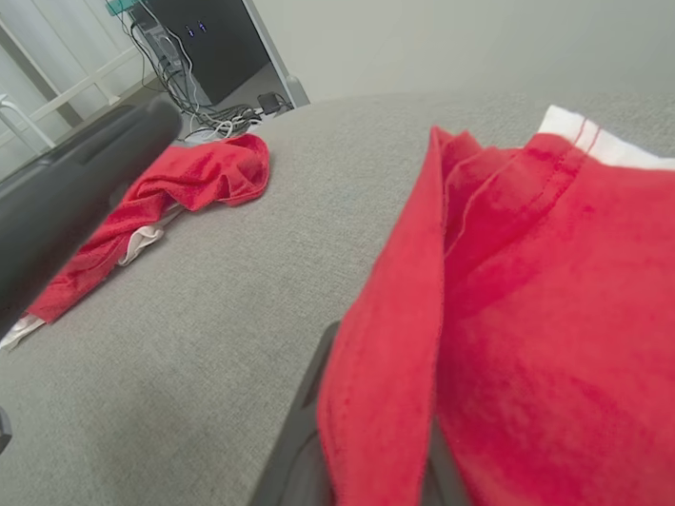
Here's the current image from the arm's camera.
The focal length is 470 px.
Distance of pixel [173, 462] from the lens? roughly 19.7 cm
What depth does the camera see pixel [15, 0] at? roughly 261.8 cm
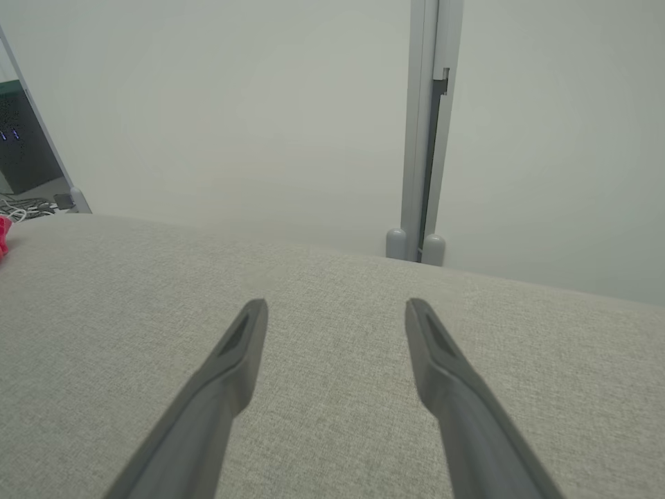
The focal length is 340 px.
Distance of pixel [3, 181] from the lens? roughly 171.1 cm
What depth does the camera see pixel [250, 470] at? roughly 15.7 cm
